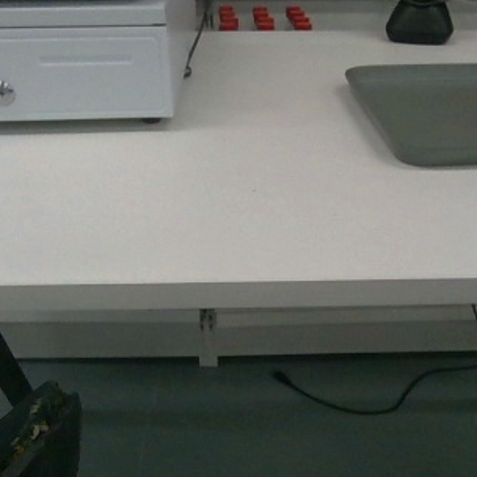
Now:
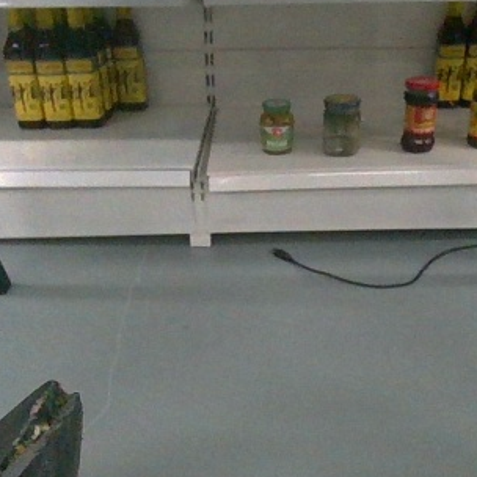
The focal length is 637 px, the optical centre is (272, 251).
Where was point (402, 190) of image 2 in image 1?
[388, 321]
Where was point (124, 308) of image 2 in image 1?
[142, 434]
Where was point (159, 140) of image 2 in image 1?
hidden
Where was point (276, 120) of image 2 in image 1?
hidden
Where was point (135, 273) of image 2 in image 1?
[151, 395]
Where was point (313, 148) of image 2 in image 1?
hidden
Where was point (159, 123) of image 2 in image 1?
hidden
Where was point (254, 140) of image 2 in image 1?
hidden
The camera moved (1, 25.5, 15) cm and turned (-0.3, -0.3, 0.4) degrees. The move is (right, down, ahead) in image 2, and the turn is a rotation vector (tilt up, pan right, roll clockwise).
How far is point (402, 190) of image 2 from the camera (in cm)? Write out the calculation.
In image 1: (388, 321)
Lens distortion: small
Without the rotation = (388, 321) rotated by (0.3, 0.3, -0.4) degrees = (392, 317)
Shift in y = 317 - 190 = 127 px
Pixels from centre = 317 - 251 = 66 px
Depth = (focal length · move down - pixels from centre · move ahead) / shift = (637 · 25.5 - 66 · 15) / 127 = (16243.5 - 990) / 127 = 15253.5 / 127 = 120.1 cm
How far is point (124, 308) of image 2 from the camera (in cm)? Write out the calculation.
In image 1: (142, 434)
Lens distortion: small
Without the rotation = (142, 434) rotated by (0.3, 0.3, -0.4) degrees = (147, 431)
Shift in y = 431 - 308 = 123 px
Pixels from centre = 431 - 251 = 180 px
Depth = (focal length · move down - pixels from centre · move ahead) / shift = (637 · 25.5 - 180 · 15) / 123 = (16243.5 - 2700) / 123 = 13543.5 / 123 = 110.1 cm
